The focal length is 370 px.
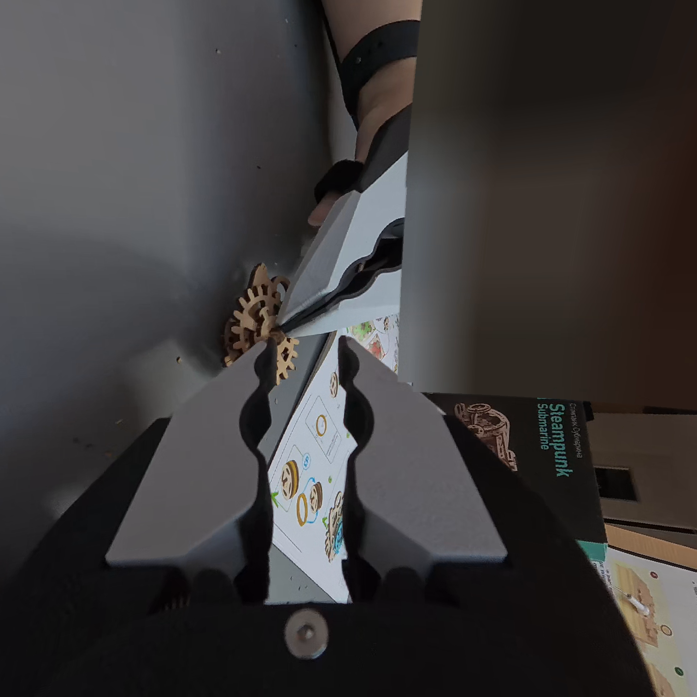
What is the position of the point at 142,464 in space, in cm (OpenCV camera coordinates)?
(-4.6, 2.6, 7.5)

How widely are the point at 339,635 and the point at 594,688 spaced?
0.033 metres

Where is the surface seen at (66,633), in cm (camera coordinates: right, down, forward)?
(-4.1, 4.1, 4.7)

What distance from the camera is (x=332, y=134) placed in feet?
0.951

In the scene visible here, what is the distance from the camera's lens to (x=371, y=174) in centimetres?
16.3

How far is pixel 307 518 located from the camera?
0.708 ft

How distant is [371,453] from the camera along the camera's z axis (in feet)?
0.273

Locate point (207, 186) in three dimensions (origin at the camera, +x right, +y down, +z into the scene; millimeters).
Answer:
(-63, -70, 163)

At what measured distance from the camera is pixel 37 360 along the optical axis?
0.094 m

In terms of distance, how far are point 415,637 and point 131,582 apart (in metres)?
0.044

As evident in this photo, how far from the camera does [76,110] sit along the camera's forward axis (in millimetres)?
112

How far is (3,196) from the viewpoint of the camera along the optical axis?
0.300 feet

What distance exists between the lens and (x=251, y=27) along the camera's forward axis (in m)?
0.204

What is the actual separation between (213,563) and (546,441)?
0.386m

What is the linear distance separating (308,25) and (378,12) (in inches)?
2.25

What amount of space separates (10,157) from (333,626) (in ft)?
0.437

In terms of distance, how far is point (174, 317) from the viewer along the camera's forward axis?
0.456 feet

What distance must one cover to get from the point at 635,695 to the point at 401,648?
0.031m
